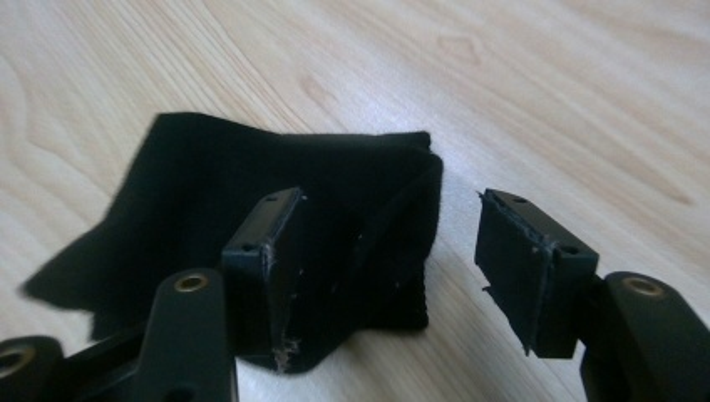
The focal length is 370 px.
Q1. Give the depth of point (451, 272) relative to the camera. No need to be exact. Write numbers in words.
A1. Thirteen centimetres

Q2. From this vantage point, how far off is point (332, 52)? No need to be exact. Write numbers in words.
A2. Sixteen centimetres

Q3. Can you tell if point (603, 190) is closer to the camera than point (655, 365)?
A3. No

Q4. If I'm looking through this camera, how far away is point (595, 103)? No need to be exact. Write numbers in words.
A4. Fourteen centimetres

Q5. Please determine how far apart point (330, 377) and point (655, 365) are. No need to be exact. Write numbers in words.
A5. Nine centimetres

